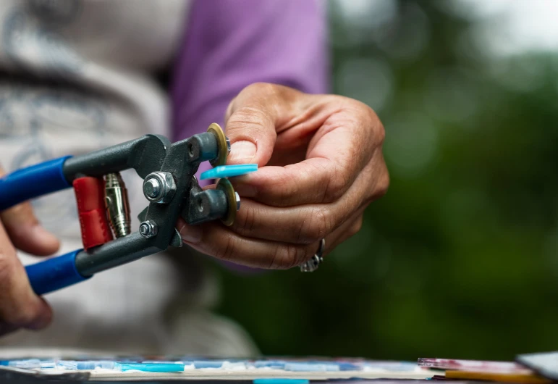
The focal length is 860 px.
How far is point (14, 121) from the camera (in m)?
0.590
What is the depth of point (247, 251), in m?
0.416
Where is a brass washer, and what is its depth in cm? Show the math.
Position in the image: (229, 200)
Edges: (225, 178), (231, 224)
Size in the image = √((231 − 225)² + (224 − 178)²) = 46 px
Real size ≈ 2.1 cm
Depth = focal length × real size ÷ size in the image = 860 × 2.1 ÷ 46 = 39.3 cm
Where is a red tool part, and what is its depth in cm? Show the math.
Position in the image: (92, 211)
Edges: (87, 177), (97, 245)
Size in the image = √((97 − 87)² + (245 − 177)²) = 69 px
Real size ≈ 3.5 cm
Depth = focal length × real size ÷ size in the image = 860 × 3.5 ÷ 69 = 43.6 cm
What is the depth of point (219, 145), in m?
0.392
